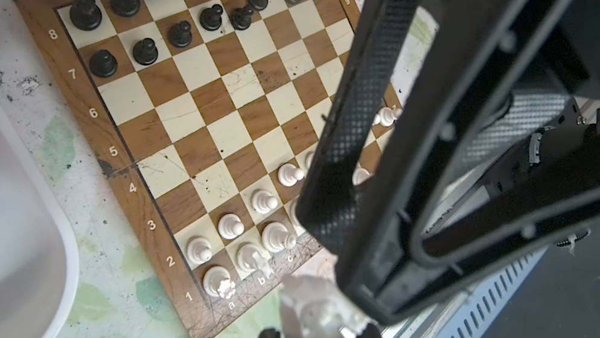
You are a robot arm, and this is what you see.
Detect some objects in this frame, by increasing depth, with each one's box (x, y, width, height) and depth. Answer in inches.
1. black chess piece: [89, 49, 29, 29], 10.1 in
2. black chess piece: [132, 37, 26, 28], 10.6 in
3. black chess piece: [199, 4, 24, 27], 11.4 in
4. black chess piece: [230, 5, 24, 25], 12.0 in

